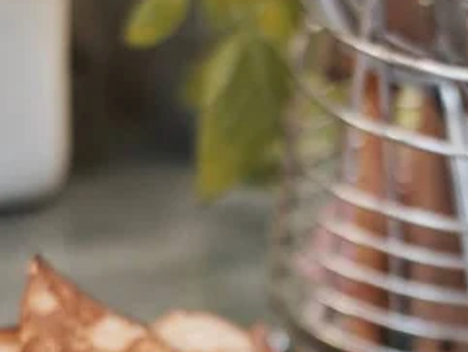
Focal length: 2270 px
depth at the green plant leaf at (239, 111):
29.0 inches
